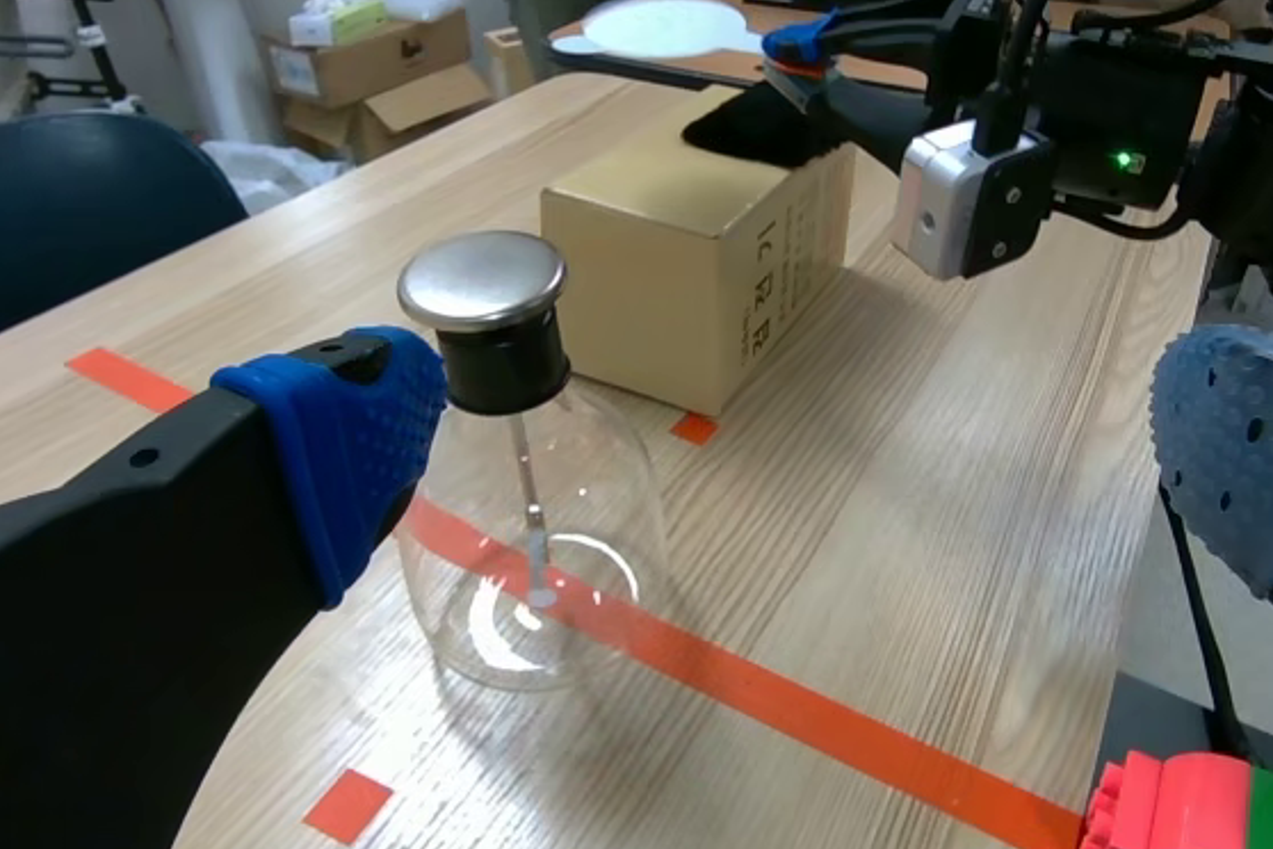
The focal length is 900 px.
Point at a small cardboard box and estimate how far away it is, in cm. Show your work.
Position in the image: (393, 55)
Edges: (269, 78), (470, 49)
Span in pixels = √((470 − 269)² + (78 − 49)²) = 203 px
Actual span ≈ 49.1 cm
Distance from the camera = focal length × actual span ÷ span in pixels = 900 × 49.1 ÷ 203 = 217.7 cm
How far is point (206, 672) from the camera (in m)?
0.077
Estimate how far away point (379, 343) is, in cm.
10.1
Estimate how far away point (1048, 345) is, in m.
0.498
